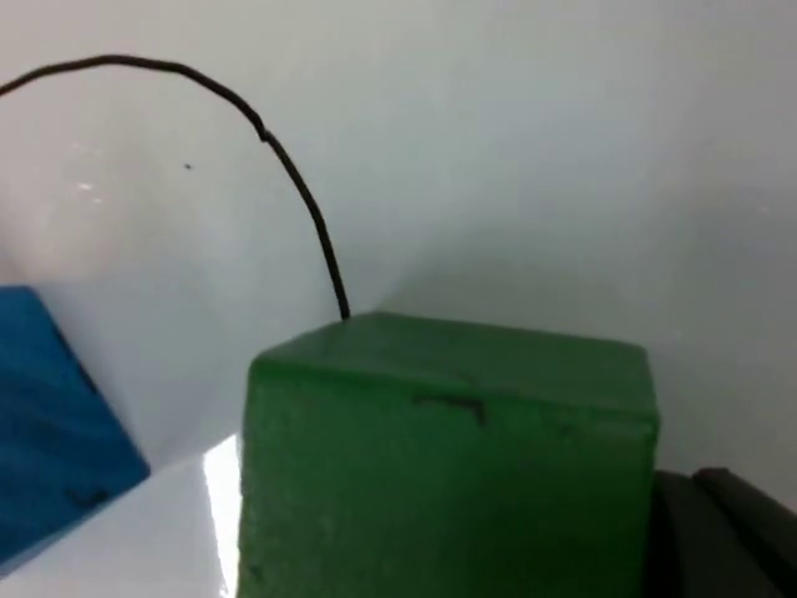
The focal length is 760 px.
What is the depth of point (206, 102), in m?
0.148
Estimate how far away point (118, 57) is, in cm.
15.3
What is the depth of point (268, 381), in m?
0.097
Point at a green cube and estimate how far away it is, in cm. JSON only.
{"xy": [430, 457], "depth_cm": 9.3}
